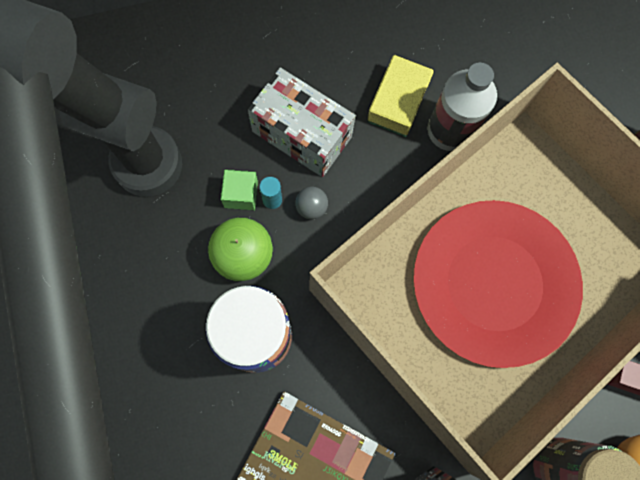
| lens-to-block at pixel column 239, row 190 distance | 78.2 cm. |
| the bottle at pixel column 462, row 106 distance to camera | 73.4 cm. |
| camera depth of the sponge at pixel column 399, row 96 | 82.1 cm. |
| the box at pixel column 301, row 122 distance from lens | 77.3 cm. |
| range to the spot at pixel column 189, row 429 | 74.9 cm. |
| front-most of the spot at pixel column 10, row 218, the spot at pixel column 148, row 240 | The spot at pixel column 10, row 218. |
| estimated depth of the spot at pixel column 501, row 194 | 82.7 cm. |
